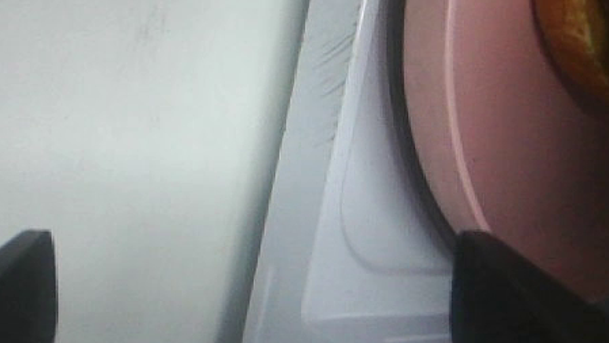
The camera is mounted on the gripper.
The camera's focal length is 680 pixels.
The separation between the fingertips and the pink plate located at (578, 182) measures 8.7 in.
